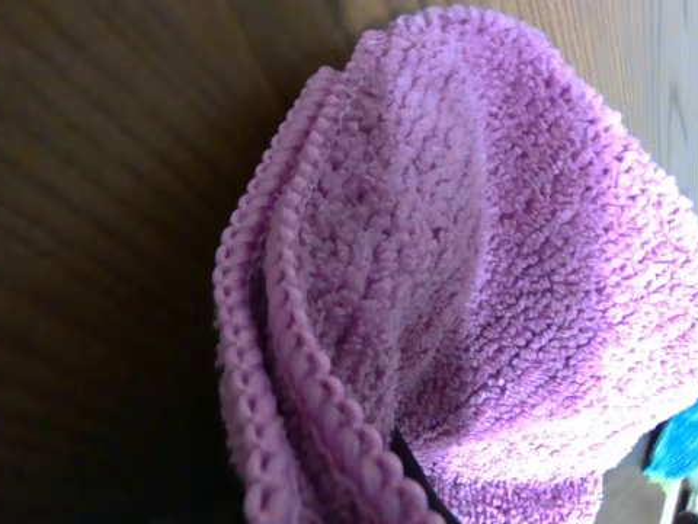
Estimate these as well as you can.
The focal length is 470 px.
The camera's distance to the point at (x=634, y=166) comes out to 95mm.
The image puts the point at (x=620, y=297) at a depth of 104mm.
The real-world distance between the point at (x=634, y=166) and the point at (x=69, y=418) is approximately 108mm.
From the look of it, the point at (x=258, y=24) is 73mm from the camera.
